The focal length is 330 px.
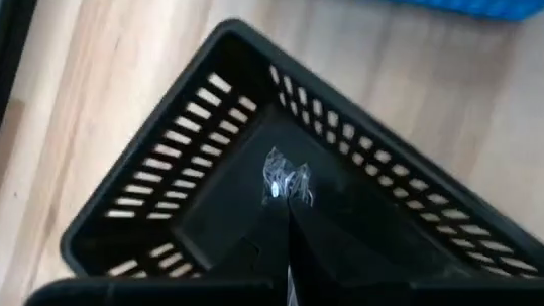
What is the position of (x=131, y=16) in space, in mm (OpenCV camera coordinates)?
(-82, -79, 188)

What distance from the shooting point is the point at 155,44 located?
7.14 inches

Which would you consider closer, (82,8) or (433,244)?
(433,244)

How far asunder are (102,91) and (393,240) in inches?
6.87

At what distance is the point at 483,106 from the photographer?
5.37 inches

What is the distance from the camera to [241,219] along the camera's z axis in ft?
0.512

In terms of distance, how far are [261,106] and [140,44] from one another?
87 mm

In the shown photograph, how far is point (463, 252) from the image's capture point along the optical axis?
0.128 metres

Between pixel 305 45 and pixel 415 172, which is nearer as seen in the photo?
pixel 415 172

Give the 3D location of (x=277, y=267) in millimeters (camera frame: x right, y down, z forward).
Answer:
(1, 22, 63)

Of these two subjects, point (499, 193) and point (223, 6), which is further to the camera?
point (223, 6)

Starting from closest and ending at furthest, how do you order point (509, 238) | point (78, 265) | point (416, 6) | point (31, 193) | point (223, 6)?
point (509, 238) < point (78, 265) < point (416, 6) < point (223, 6) < point (31, 193)

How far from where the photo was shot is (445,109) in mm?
140

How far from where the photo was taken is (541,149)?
5.12 inches

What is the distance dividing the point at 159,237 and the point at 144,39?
111 millimetres

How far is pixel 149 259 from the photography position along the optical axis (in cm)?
15.3

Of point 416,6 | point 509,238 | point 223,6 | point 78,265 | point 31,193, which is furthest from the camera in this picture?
point 31,193

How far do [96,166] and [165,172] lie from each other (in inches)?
2.87

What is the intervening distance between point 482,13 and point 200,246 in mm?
161

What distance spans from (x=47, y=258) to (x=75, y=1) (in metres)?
0.159

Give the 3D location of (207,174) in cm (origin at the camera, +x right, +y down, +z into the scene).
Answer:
(-3.2, 1.0, 15.8)

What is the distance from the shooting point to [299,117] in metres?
0.145

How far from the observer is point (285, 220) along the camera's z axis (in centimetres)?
8.7
